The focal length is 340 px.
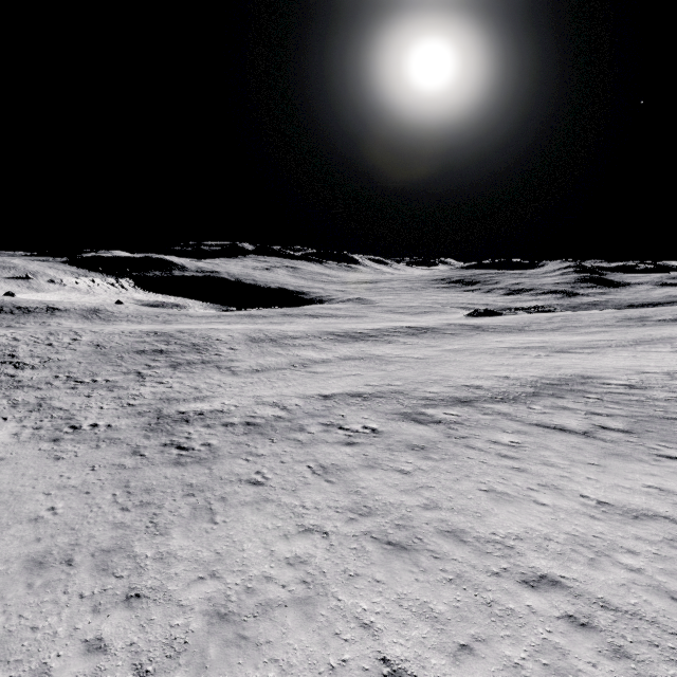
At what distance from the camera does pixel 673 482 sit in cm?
1072

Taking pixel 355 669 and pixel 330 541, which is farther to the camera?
pixel 330 541

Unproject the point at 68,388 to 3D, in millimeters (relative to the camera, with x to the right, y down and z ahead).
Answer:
(-21396, 3978, 26797)

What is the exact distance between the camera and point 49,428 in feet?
64.0

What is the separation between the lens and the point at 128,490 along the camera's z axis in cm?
1228

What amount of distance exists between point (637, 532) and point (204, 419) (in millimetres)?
18715

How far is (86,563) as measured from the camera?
8.80m

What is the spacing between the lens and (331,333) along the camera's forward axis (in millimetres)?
51812

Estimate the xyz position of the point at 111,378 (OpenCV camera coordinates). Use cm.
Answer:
(-1973, 345, 2944)

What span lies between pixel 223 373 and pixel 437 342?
28.1 m

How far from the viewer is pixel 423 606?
273 inches

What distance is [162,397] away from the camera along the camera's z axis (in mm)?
24688

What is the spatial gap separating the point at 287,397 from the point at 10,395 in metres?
21.3

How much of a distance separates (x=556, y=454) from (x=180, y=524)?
13376 millimetres

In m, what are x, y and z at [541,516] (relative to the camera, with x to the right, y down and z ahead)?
(5.65, 4.97, 9.45)

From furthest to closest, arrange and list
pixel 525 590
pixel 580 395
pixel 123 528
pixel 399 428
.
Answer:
pixel 580 395
pixel 399 428
pixel 123 528
pixel 525 590

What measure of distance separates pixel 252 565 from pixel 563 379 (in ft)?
74.8

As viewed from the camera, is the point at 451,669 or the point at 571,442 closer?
the point at 451,669

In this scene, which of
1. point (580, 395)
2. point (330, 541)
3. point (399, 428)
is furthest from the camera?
point (580, 395)

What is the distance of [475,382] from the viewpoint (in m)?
23.2

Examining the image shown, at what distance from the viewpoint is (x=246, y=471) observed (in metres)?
13.0

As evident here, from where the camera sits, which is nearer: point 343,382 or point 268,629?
point 268,629

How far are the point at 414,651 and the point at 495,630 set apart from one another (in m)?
1.63
